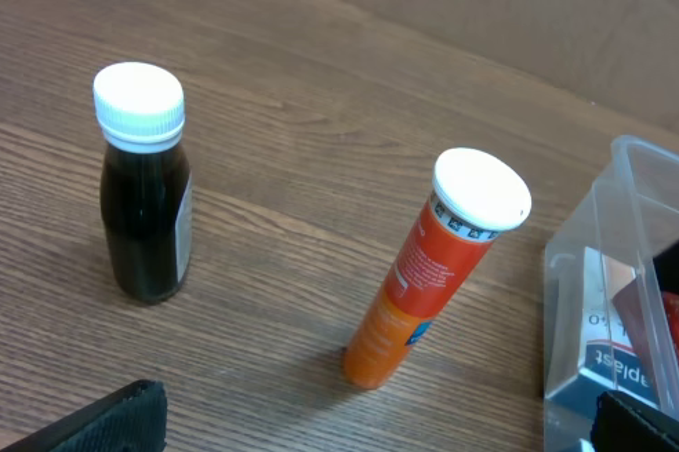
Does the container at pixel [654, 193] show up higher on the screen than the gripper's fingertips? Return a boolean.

True.

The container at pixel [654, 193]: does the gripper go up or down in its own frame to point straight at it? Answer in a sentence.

For pointing at the container at pixel [654, 193], the required vertical shift in the end effector's frame is down.

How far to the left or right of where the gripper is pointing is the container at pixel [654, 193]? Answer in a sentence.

The side-to-side move that centers the gripper on the container at pixel [654, 193] is 19.1 cm right.

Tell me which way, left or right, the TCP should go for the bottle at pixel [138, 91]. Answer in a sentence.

From the hand's current position, the bottle at pixel [138, 91] is to the left.

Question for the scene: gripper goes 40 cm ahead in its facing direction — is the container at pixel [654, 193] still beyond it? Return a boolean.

false

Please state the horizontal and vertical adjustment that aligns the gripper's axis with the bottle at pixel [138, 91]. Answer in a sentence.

In the gripper's frame, pointing the fingers straight at the bottle at pixel [138, 91] calls for a shift of 8.4 cm left and 5.3 cm up.

